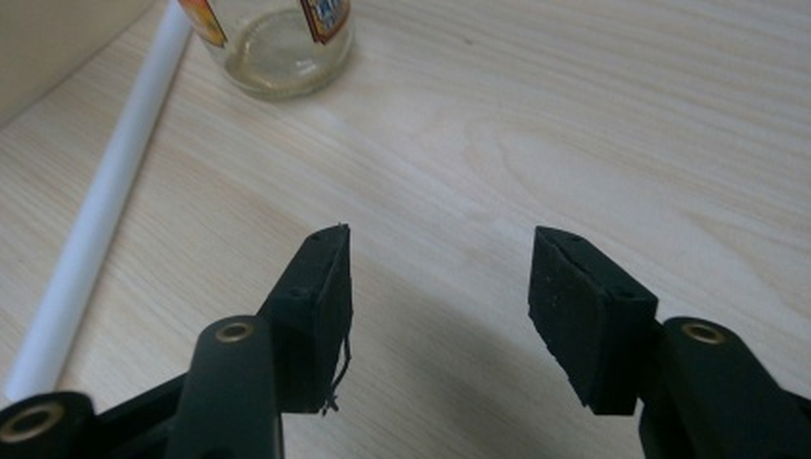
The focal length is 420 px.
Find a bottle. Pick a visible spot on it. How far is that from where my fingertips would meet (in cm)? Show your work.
Where the fingertips would meet: pixel (437, 253), depth ≈ 11.2 cm
Bottle: pixel (278, 41), depth ≈ 15.3 cm
Forward = object depth - fingertip depth = 15.3 - 11.2 = 4.1 cm
Right of the fingertips ≈ -5.6 cm
Down from the fingertips ≈ -7.6 cm
Total distance = √(forward² + right² + down²) = √(4.1² + (-5.6)² + (-7.6)²) = 10.3 cm
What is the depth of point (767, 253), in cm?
13.2
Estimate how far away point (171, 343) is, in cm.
13.4
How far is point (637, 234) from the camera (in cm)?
13.8
